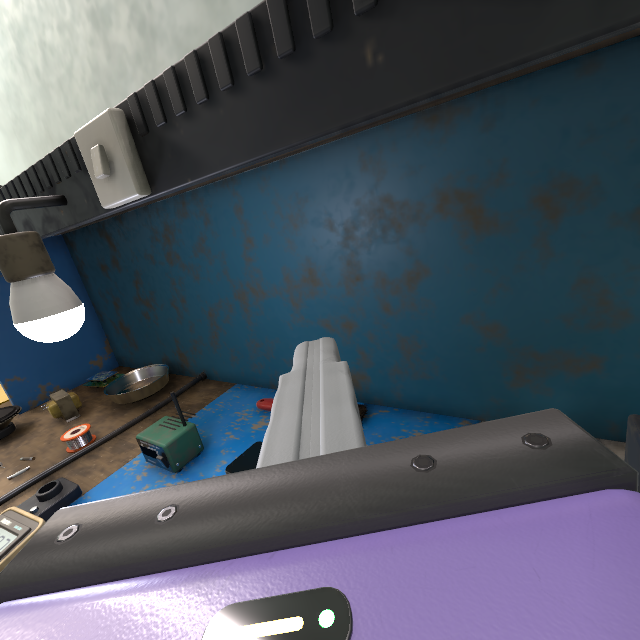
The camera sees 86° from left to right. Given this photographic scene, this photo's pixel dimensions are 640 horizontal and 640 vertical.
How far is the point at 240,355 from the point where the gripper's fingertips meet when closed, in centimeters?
58.9

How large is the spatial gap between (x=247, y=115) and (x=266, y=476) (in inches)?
7.83

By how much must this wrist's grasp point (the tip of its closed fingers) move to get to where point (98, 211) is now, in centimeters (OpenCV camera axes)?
(-20.4, -12.2, 13.2)

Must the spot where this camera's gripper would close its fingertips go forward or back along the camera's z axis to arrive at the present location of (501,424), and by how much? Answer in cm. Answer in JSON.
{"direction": "back", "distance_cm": 11.6}

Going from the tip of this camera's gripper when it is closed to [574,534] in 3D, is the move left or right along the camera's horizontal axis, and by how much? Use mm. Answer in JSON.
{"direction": "right", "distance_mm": 33}

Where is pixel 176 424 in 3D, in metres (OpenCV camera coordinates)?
(-0.236, 0.172, 0.563)

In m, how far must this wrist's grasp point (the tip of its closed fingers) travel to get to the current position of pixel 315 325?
0.42

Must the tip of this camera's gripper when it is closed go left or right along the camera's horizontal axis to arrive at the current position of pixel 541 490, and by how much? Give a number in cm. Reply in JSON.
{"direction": "right", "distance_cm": 3.4}

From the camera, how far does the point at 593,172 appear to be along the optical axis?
1.107 feet

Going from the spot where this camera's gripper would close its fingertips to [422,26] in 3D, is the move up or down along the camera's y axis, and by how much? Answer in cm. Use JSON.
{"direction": "up", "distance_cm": 14.1}

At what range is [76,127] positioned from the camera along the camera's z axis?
785 millimetres

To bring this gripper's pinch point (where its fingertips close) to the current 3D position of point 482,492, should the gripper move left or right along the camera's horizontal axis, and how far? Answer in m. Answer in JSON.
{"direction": "right", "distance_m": 0.026}

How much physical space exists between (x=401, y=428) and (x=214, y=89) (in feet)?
1.57

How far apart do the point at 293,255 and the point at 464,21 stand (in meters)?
0.45

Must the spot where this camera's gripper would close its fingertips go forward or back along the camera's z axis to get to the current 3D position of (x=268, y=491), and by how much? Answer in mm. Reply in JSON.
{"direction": "back", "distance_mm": 118}

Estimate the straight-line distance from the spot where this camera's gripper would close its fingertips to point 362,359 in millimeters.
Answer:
398

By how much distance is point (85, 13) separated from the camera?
0.64m

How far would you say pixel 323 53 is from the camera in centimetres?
16.3

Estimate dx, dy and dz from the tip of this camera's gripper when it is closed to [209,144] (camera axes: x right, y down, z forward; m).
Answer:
(-0.071, -0.134, 0.035)

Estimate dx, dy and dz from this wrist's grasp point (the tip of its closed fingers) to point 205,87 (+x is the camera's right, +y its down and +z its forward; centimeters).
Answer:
(-6.8, -16.0, 2.0)
